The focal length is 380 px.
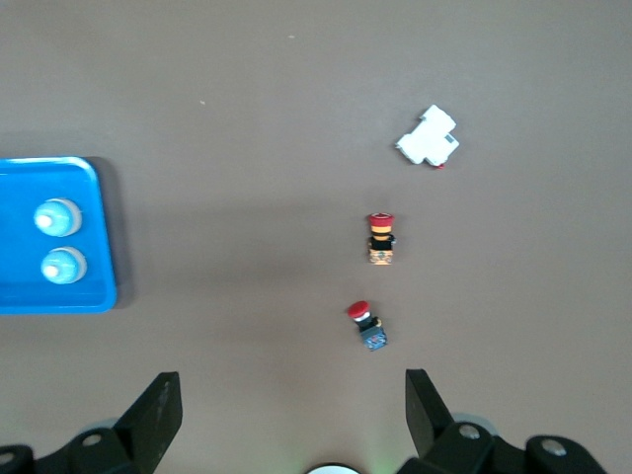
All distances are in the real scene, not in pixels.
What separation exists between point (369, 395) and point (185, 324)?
353 mm

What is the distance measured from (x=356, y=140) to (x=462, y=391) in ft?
1.545

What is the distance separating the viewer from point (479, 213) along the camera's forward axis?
1.966ft

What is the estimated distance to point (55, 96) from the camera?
60.1cm

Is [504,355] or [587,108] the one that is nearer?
[587,108]

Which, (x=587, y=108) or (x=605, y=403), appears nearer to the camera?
(x=587, y=108)

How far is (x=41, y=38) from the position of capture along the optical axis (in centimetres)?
58.3

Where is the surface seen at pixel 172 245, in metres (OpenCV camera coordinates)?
(-0.246, 0.012, 0.644)

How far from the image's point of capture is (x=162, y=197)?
0.627 metres

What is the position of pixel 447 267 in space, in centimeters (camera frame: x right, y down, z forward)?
(21.1, 4.7, 62.2)

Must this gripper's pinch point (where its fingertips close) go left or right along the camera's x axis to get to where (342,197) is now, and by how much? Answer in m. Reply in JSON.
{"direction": "right", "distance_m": 0.049}

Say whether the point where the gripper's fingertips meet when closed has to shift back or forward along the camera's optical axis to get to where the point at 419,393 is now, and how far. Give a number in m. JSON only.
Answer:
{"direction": "back", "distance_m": 0.035}

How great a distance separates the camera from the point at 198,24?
1.852 feet

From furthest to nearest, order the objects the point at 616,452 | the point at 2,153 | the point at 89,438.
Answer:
the point at 616,452, the point at 2,153, the point at 89,438

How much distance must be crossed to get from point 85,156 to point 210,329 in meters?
0.356

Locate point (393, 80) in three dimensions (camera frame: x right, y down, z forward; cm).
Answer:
(11.2, -23.5, 56.5)

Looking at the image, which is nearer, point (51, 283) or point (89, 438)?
point (89, 438)

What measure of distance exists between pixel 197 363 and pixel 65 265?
277 mm

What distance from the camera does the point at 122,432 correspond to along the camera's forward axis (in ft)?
0.371

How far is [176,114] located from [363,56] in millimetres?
301

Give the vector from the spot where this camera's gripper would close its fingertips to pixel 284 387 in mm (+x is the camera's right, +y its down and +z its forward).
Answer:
(-50, 211, 528)

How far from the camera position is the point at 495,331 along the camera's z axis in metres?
0.641

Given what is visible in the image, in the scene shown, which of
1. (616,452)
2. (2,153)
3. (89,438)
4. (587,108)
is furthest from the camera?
(616,452)

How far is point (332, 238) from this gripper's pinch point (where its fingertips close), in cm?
46.5

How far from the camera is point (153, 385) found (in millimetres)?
135

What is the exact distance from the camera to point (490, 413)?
67.6 centimetres

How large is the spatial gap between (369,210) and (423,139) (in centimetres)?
13.5
